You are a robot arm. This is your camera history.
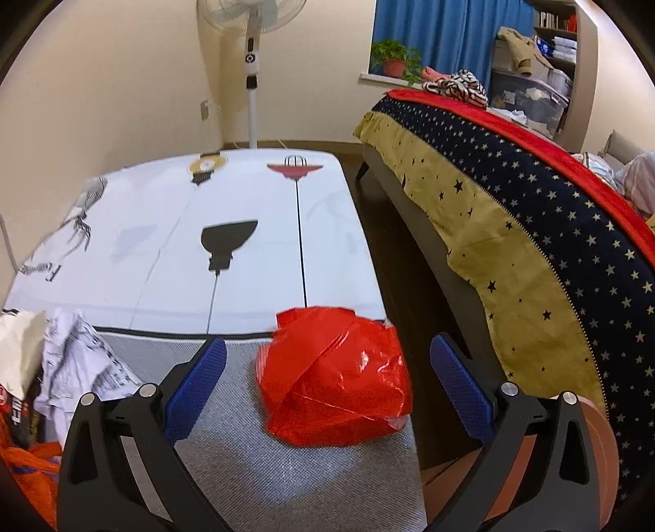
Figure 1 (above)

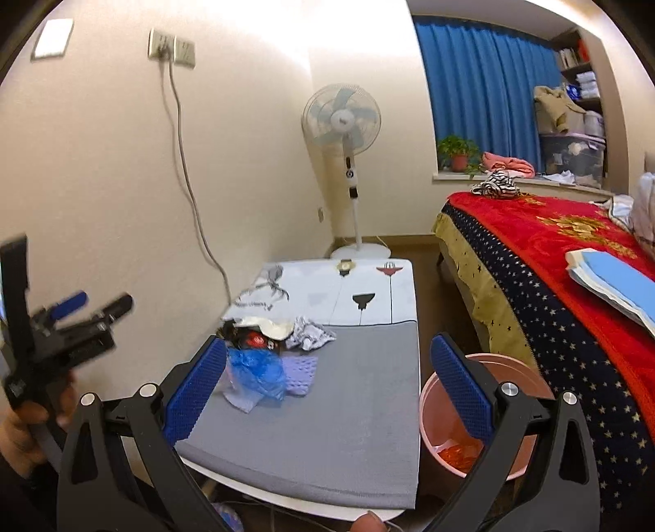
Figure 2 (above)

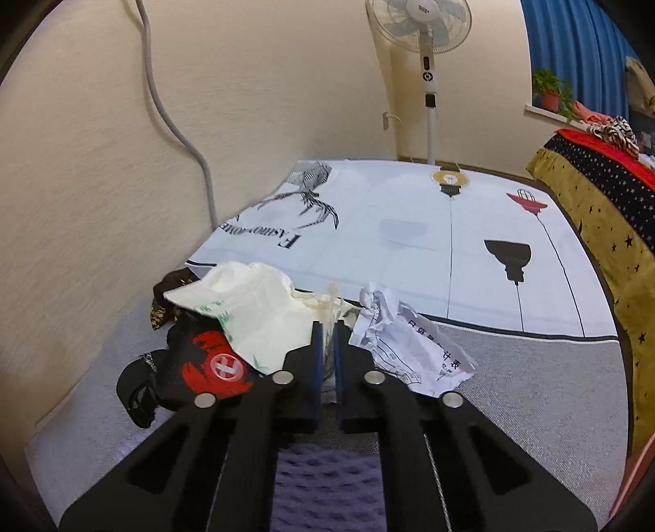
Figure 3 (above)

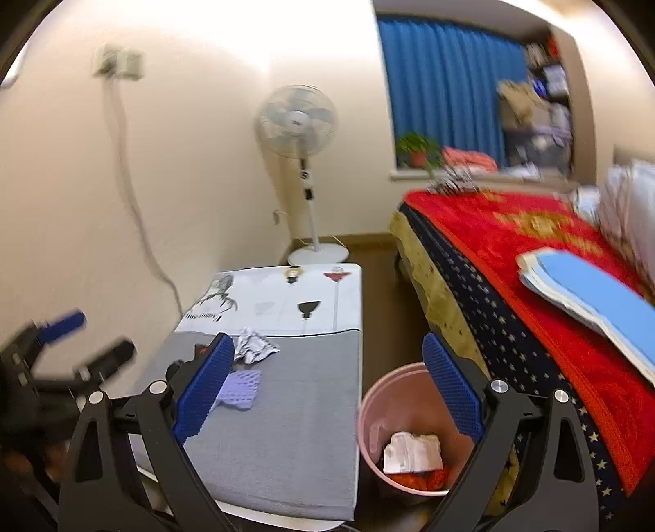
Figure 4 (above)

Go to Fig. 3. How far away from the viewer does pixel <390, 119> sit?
The scene depth at pixel <390, 119> is 106.1 centimeters.
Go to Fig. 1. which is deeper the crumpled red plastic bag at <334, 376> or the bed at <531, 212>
Between the crumpled red plastic bag at <334, 376> and the bed at <531, 212>, the more distant from the lens is the bed.
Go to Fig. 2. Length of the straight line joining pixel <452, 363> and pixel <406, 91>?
The segment joining pixel <452, 363> and pixel <406, 91> has a length of 176.9 centimeters.
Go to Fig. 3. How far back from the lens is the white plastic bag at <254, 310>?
The camera sees the white plastic bag at <254, 310> at a depth of 14.7 centimeters.
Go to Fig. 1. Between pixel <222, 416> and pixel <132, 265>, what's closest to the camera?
Weighing pixel <222, 416> against pixel <132, 265> for camera distance, the nearer is pixel <222, 416>.
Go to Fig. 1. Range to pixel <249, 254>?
The estimated depth of pixel <249, 254> from the camera is 19.7 centimeters.
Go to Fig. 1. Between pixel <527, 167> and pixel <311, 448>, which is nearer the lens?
Between pixel <311, 448> and pixel <527, 167>, the one closer to the camera is pixel <311, 448>.
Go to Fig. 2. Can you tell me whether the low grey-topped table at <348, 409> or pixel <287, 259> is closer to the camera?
When the low grey-topped table at <348, 409> and pixel <287, 259> are compared by distance to the camera, the closer is the low grey-topped table at <348, 409>.
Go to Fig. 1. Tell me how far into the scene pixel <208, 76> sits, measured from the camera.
Along the camera's viewing axis, pixel <208, 76> is 78.8 centimeters out.
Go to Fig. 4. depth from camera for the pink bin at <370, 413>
The pink bin at <370, 413> lies at roughly 35.8 centimeters from the camera.
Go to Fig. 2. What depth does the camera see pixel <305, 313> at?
The estimated depth of pixel <305, 313> from the camera is 58.3 centimeters.
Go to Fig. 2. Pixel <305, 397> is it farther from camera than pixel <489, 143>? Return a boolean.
False
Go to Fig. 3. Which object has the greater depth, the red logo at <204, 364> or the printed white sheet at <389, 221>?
Of the red logo at <204, 364> and the printed white sheet at <389, 221>, the more remote from the camera is the printed white sheet.
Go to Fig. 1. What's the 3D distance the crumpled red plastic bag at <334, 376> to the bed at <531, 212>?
distance from the crumpled red plastic bag at <334, 376> to the bed at <531, 212> is roughly 30.5 centimeters
